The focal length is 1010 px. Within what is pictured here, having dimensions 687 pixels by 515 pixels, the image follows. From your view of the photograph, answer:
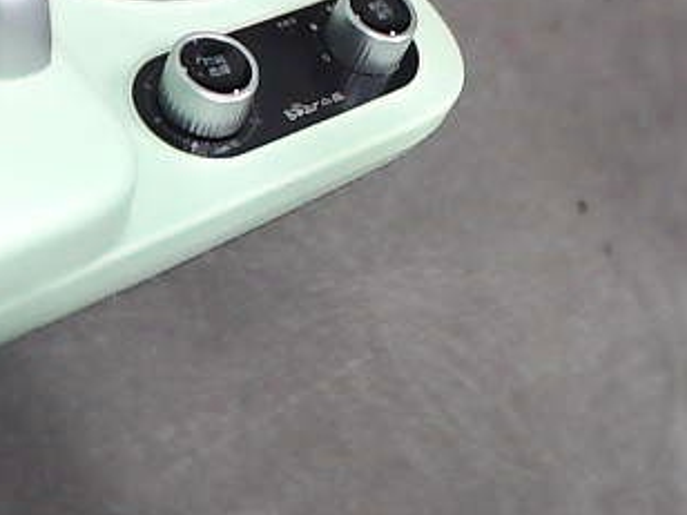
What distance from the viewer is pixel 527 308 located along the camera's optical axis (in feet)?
1.506

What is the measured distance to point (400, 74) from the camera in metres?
0.422

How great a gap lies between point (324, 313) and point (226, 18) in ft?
0.403

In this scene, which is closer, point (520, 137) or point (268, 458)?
point (268, 458)

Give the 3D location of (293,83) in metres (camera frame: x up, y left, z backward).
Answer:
(0.067, 0.020, -0.396)

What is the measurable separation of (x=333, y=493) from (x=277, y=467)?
0.023 meters

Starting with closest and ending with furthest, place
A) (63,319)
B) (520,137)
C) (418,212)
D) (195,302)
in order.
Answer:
(63,319)
(195,302)
(418,212)
(520,137)

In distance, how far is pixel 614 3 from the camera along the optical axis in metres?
0.617

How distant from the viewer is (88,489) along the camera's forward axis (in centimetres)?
33.6

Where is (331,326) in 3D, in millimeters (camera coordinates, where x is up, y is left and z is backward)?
(-28, 5, -413)

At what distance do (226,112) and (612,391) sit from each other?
21.4cm

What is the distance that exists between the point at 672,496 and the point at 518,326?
9.5cm

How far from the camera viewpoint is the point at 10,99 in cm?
30.1

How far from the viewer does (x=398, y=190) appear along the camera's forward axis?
0.469 metres

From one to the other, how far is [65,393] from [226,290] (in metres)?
0.081

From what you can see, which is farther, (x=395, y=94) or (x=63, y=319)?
(x=395, y=94)

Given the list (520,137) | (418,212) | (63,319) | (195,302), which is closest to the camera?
(63,319)

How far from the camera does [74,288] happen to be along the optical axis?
0.327m

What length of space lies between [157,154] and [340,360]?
0.371 ft

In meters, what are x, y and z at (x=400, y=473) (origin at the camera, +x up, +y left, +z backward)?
(-0.083, -0.022, -0.387)

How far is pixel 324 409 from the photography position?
39.0 cm

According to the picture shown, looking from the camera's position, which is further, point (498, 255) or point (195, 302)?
point (498, 255)

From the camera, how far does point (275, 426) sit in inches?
14.86
